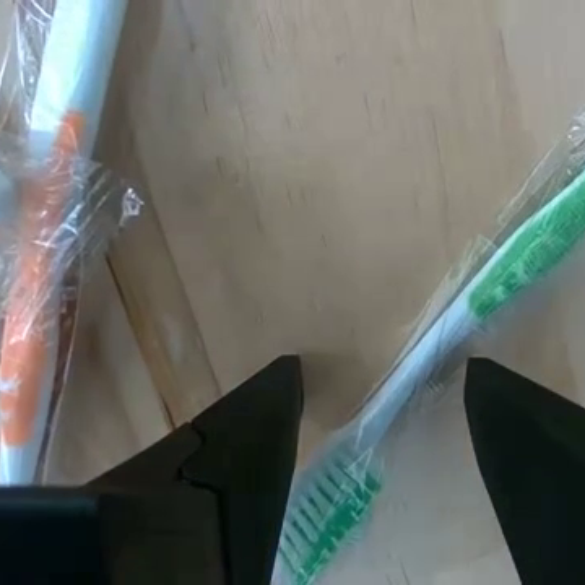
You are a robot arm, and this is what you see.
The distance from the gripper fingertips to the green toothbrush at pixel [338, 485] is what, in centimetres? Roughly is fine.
2 cm.
